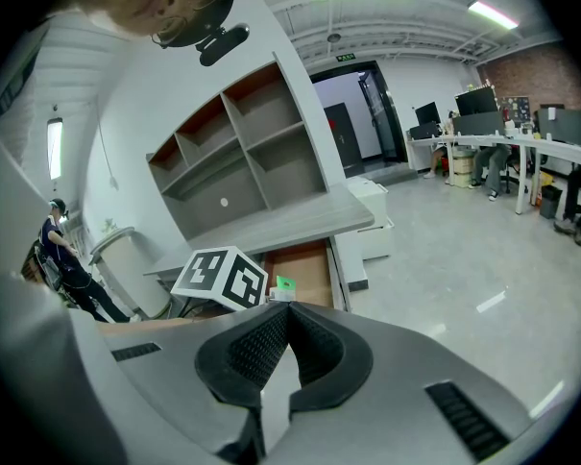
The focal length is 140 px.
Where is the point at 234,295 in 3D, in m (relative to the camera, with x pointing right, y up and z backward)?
(-0.057, -0.065, -0.138)

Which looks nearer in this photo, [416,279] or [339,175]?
[339,175]

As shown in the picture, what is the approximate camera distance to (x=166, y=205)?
0.708 m

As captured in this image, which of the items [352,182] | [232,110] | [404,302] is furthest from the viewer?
[352,182]

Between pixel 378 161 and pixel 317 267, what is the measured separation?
13.361ft

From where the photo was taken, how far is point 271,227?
41.6 cm

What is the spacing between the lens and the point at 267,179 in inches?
26.17

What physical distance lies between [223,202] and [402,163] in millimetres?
3632

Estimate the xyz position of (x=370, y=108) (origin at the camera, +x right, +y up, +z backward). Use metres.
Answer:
(1.924, 3.007, -2.567)

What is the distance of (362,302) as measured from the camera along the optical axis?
2.690ft

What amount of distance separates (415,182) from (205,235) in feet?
11.106

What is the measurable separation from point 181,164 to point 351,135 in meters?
4.002

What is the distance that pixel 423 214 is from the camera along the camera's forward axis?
1307 millimetres

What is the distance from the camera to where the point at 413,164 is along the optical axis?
2413 millimetres

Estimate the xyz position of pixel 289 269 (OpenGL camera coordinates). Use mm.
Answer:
(-3, -109, -421)

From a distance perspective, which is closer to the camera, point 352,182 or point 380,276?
point 380,276

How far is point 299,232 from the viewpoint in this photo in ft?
1.016

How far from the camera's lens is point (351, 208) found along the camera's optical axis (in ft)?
1.059

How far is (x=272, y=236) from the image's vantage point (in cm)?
35.0

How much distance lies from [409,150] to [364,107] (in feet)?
5.143

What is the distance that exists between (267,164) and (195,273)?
0.618 metres

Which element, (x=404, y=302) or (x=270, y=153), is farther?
(x=404, y=302)

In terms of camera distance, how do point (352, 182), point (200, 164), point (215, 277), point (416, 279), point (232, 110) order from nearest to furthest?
point (215, 277) < point (232, 110) < point (200, 164) < point (416, 279) < point (352, 182)
